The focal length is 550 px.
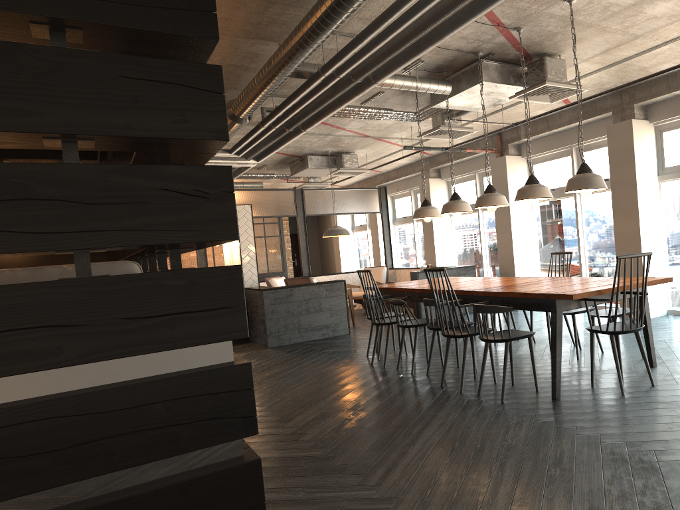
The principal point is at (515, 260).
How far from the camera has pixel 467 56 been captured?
220 inches

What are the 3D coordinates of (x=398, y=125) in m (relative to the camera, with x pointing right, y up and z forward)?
(-1.78, 2.06, 8.41)

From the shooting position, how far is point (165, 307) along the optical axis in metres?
2.01

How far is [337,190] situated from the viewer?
1257 cm

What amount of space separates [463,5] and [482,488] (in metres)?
2.83

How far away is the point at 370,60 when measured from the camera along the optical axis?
14.6 feet

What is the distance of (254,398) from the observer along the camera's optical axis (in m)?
2.18

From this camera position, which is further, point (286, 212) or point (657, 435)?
point (286, 212)

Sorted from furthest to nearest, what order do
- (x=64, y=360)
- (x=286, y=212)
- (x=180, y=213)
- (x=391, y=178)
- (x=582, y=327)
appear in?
(x=391, y=178)
(x=286, y=212)
(x=582, y=327)
(x=180, y=213)
(x=64, y=360)

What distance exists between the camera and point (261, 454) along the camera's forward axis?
346cm

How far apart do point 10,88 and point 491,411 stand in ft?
10.1

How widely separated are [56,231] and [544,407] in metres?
2.96

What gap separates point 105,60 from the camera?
75.3 inches

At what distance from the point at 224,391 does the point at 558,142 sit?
749cm

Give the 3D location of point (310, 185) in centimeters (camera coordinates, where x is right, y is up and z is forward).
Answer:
(-434, 159, 1169)

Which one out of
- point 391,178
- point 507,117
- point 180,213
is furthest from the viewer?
point 391,178

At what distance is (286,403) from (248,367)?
274 centimetres

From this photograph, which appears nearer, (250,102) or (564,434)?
(564,434)

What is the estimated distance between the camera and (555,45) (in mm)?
5491

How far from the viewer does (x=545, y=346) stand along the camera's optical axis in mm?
6144

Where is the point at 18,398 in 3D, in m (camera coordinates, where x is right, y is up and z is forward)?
(-1.61, -0.45, 1.80)

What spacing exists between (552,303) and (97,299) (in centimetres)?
283
